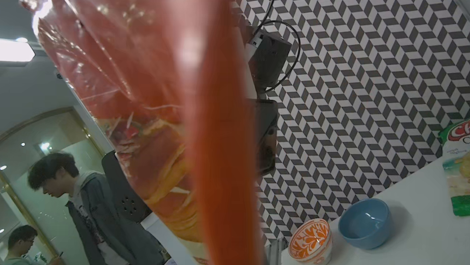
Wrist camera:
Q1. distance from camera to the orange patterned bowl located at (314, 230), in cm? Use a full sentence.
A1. The estimated depth of the orange patterned bowl located at (314, 230) from the camera is 59.6 cm.

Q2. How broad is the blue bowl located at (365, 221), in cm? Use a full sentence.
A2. To fit around the blue bowl located at (365, 221), the fingers should spread 11.6 cm.

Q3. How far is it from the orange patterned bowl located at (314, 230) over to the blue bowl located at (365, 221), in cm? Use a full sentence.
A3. distance from the orange patterned bowl located at (314, 230) to the blue bowl located at (365, 221) is roughly 11.5 cm

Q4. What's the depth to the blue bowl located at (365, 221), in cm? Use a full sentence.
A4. In this image, the depth of the blue bowl located at (365, 221) is roughly 55.4 cm.

